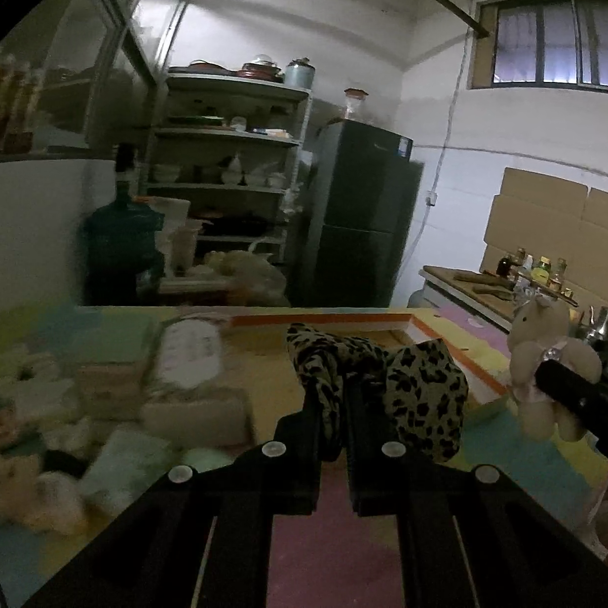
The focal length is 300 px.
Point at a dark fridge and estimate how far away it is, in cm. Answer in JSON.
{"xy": [363, 213], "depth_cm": 199.6}
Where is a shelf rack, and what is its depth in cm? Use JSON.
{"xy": [230, 164], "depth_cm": 173.9}
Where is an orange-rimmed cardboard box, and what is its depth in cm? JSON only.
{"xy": [328, 320], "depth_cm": 45.2}
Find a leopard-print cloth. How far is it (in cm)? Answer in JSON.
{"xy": [417, 391], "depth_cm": 12.4}
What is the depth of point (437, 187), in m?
1.966
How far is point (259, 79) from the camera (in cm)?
151.2
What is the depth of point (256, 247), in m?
2.029
